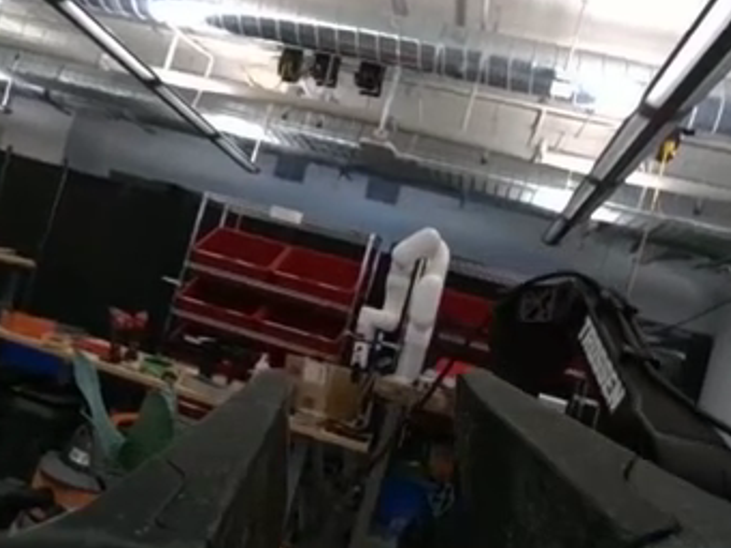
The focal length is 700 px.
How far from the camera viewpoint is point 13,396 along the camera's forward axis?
2552mm

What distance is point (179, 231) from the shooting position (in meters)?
3.981

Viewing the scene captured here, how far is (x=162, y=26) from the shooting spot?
3833 millimetres

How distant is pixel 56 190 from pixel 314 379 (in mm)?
2173

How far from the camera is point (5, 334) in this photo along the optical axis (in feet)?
9.093

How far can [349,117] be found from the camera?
4.558m

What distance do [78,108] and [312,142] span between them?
69.46 inches

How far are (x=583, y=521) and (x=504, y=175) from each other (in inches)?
186.14

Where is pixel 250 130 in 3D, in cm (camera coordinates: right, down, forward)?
(-80.0, -99.4, 478.6)

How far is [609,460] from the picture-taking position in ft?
0.245

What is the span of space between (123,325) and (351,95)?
226.5cm

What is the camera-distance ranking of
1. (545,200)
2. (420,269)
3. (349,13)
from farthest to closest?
(545,200), (349,13), (420,269)

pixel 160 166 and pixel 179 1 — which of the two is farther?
pixel 160 166

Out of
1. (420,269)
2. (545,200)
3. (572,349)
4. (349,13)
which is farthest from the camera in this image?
(545,200)

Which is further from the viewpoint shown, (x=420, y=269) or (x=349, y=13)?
(x=349, y=13)

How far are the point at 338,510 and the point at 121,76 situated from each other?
10.978 feet

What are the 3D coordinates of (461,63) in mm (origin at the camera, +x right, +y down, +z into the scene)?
(476, -1062, 3561)

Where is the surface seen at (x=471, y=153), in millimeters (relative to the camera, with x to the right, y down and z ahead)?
(687, -786, 4621)

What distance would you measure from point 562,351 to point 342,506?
2.368 m

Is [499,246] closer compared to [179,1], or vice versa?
[179,1]

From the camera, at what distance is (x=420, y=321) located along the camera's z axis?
2654 millimetres

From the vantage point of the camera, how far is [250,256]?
3.658 meters

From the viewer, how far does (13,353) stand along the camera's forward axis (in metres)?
2.769
